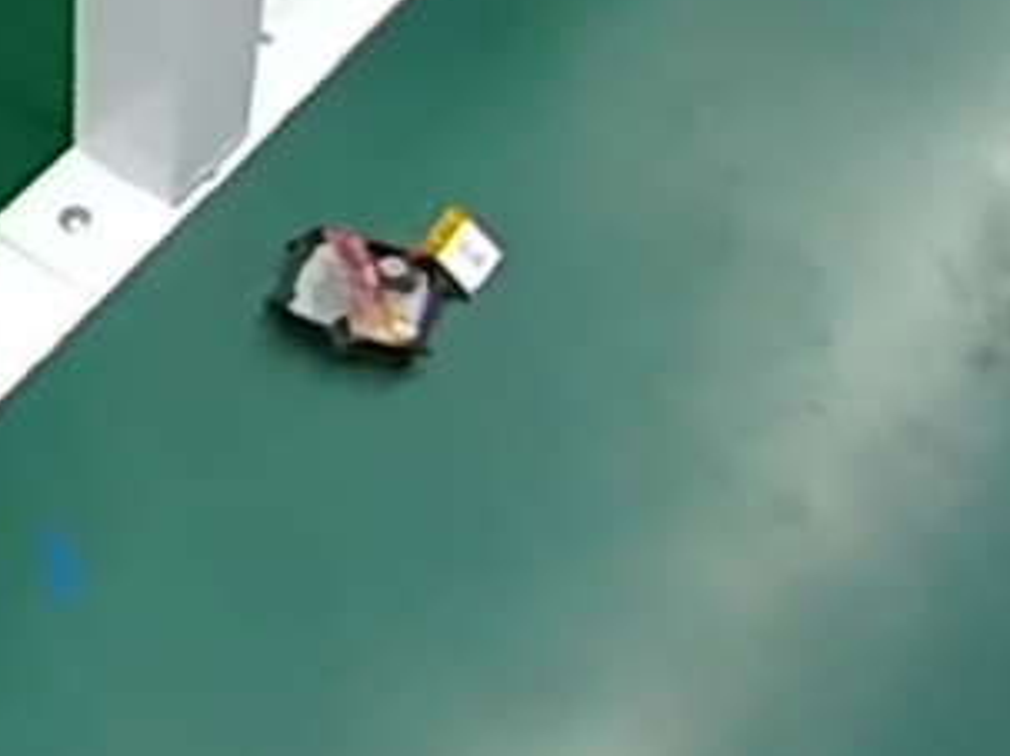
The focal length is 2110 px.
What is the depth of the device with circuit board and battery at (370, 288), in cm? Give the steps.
Opposite edges: (266, 301), (500, 268)
True span: about 6.8 cm
Apparent span = sqrt((500 - 266)^2 + (301 - 268)^2) = 236 px
Depth = focal length * true span / apparent span = 2110 * 6.8 / 236 = 60.8 cm
